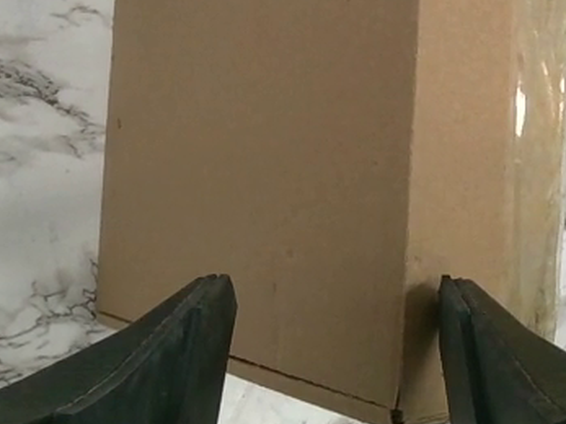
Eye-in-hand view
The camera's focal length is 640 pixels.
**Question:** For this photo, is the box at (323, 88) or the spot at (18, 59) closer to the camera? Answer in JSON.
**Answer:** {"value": "box at (323, 88)"}

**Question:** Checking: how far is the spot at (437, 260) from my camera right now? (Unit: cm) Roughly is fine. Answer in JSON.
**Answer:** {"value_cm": 15}

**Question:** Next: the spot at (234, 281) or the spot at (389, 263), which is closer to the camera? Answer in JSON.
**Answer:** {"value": "spot at (389, 263)"}

